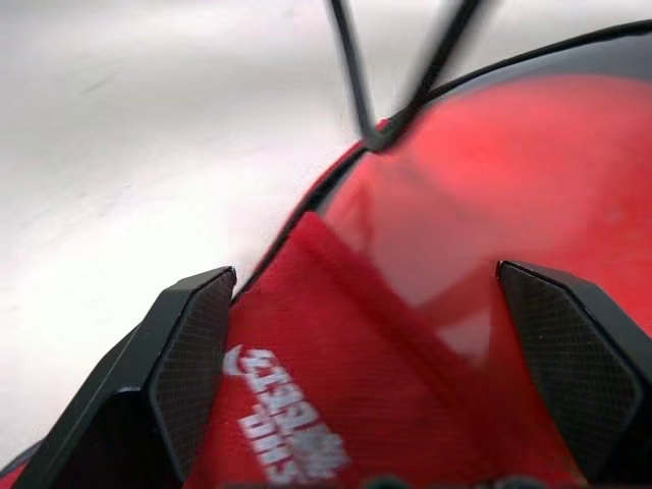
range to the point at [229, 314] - 99 mm.
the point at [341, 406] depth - 88 mm.
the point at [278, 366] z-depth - 94 mm.
